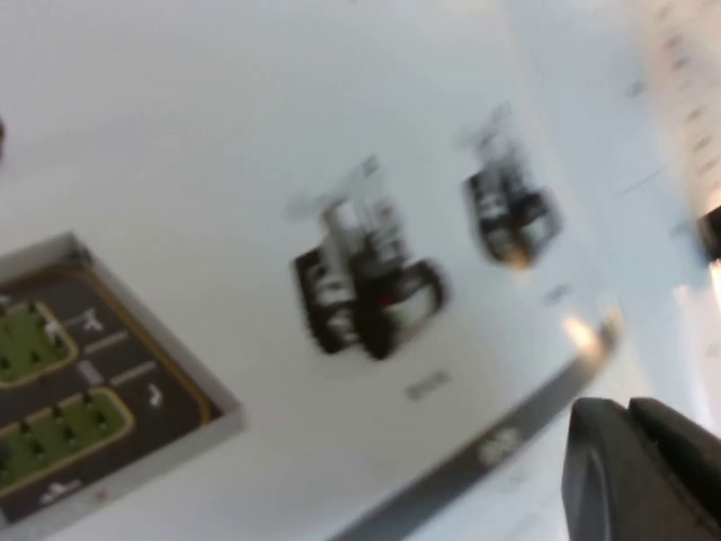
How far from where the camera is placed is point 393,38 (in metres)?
0.155

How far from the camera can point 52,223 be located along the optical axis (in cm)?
11.1

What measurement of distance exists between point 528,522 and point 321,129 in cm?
10.1

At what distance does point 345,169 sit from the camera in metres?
0.142

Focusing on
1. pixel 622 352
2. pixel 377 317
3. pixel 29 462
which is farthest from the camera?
pixel 622 352

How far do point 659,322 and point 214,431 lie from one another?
13.9cm

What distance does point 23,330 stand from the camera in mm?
106

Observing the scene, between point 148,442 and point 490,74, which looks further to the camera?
point 490,74

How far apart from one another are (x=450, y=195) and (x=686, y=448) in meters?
0.081

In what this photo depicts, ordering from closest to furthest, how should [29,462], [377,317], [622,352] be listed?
[29,462]
[377,317]
[622,352]

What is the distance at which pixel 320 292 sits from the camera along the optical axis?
0.444ft

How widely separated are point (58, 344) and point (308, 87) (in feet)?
0.229

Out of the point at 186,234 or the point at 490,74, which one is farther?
the point at 490,74

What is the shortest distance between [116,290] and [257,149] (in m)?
0.038

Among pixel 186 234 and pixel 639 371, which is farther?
pixel 639 371

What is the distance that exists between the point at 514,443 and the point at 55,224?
10.9 centimetres

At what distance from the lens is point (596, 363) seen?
0.181 metres

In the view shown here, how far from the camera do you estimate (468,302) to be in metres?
0.157

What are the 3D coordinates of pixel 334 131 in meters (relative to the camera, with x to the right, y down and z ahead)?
(-0.005, -0.031, 0.142)

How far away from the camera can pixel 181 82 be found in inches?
4.94

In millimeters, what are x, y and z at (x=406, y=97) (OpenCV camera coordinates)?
(11, -41, 155)

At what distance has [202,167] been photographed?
125 millimetres

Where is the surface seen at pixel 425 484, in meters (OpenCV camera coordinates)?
(0.014, 0.043, 0.143)
